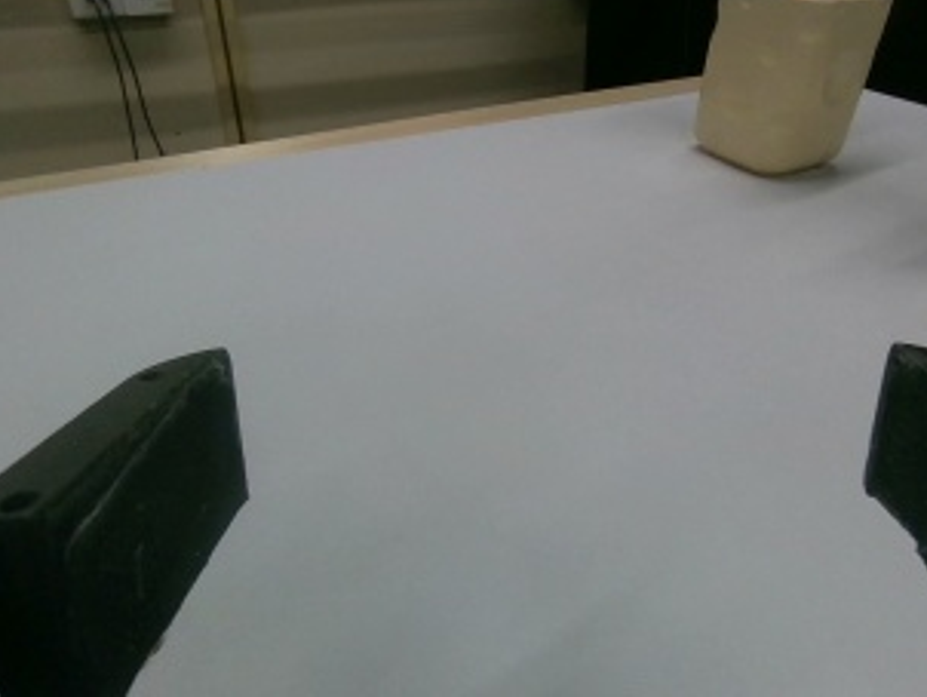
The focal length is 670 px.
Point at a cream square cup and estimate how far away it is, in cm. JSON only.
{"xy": [793, 44], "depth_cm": 38.9}
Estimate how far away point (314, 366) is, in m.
0.258
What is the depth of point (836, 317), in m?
0.299
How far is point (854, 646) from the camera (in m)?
0.172
